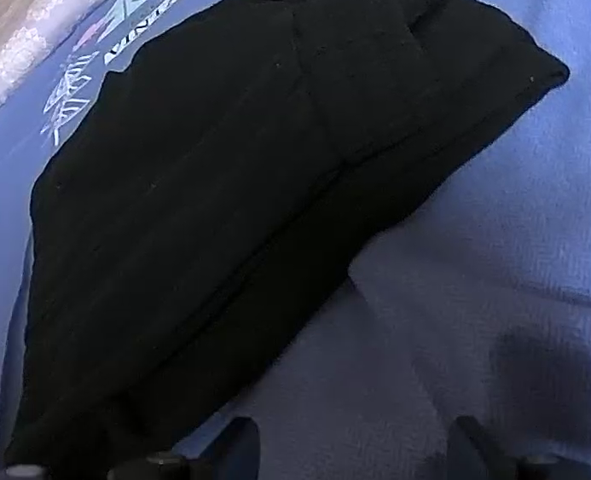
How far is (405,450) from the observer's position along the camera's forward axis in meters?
0.17

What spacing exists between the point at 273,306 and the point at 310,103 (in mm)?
79

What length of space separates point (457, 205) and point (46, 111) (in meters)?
0.64

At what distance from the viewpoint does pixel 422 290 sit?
7.93 inches

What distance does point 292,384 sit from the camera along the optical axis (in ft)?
0.72

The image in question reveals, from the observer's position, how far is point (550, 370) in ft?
0.52

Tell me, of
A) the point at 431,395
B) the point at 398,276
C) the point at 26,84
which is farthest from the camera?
the point at 26,84

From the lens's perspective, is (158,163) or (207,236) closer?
(207,236)

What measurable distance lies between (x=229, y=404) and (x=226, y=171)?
0.297 ft

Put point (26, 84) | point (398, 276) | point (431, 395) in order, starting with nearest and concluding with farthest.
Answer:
point (431, 395) < point (398, 276) < point (26, 84)

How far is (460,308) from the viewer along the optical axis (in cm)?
18.8

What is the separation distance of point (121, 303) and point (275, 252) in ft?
0.23

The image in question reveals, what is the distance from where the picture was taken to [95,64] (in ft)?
2.27

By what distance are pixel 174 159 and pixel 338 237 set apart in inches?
3.81

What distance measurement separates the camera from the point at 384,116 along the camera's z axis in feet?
0.74

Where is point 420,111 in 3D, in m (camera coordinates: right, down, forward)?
(0.044, -0.046, 0.222)

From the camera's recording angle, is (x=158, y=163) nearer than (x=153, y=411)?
No

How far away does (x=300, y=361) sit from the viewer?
22.2 centimetres

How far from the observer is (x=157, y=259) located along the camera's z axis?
0.25 m

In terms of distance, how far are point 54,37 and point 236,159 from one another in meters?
0.79

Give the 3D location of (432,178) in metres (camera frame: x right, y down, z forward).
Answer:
(0.049, -0.023, 0.227)

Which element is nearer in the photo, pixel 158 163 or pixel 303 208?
pixel 303 208

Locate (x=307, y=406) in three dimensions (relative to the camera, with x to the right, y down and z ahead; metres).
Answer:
(0.004, 0.055, 0.207)
